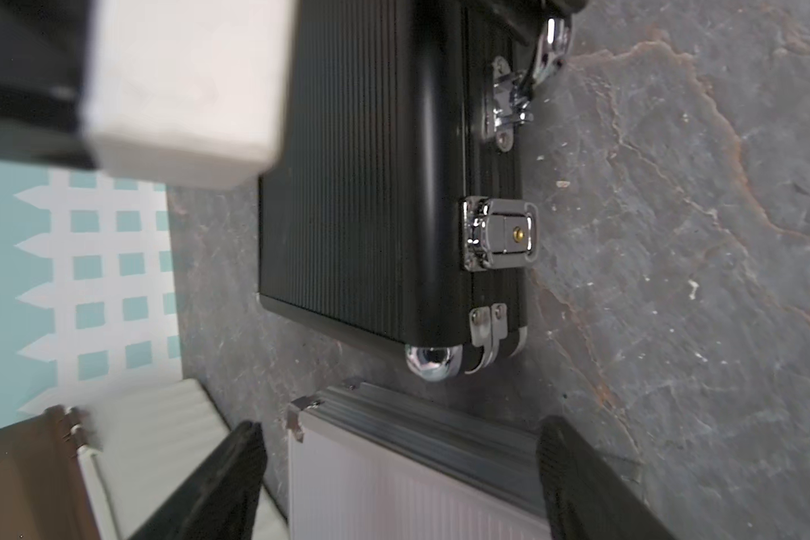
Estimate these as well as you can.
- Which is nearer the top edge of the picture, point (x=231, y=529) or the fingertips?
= the fingertips
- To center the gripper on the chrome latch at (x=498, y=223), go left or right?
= right
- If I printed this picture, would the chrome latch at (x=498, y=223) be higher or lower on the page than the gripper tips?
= higher
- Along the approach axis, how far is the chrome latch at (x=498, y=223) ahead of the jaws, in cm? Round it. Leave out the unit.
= 7
